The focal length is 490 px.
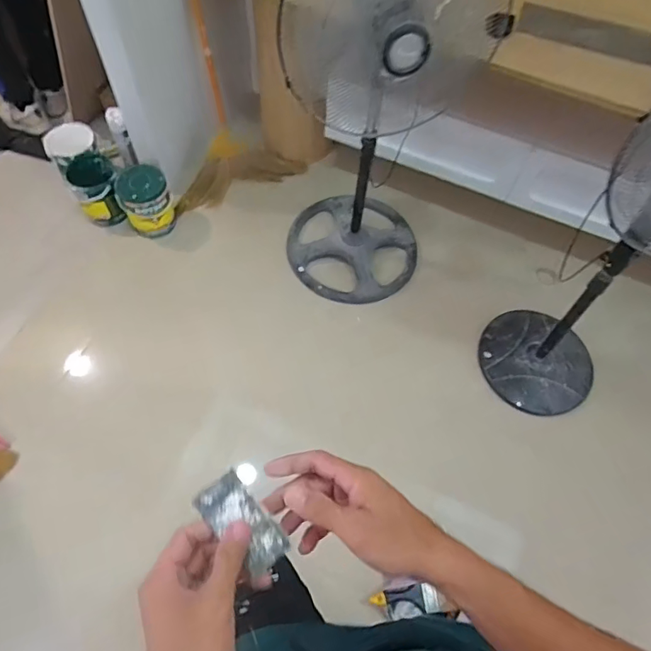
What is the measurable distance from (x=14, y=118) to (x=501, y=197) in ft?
6.214

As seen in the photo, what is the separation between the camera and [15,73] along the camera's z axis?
1.855 m

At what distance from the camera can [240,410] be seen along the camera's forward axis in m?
2.219

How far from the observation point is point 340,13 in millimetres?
1332

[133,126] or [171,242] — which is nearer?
[133,126]

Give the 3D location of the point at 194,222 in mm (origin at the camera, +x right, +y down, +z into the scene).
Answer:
(-502, -396, 1902)

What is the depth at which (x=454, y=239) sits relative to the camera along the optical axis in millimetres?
2024

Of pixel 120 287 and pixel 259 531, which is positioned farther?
pixel 120 287

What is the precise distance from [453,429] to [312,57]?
5.078ft

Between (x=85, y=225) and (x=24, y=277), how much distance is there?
28.2cm

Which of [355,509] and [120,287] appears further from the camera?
[120,287]

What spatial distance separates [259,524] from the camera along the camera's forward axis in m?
0.405

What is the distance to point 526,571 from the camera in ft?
6.956

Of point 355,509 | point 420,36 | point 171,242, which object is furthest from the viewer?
point 171,242

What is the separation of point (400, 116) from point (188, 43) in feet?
2.438

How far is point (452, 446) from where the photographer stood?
2173mm

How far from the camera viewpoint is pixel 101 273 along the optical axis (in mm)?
1822

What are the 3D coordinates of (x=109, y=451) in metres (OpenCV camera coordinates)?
(-0.815, 0.475, 1.872)

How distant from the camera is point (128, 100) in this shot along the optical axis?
5.377ft

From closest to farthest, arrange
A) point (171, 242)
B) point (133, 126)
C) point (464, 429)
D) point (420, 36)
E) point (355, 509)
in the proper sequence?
point (355, 509), point (420, 36), point (133, 126), point (171, 242), point (464, 429)

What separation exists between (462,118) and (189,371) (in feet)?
4.627

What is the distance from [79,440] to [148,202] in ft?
2.935

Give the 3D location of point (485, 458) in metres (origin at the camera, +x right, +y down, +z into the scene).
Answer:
(0.694, 0.579, 2.151)
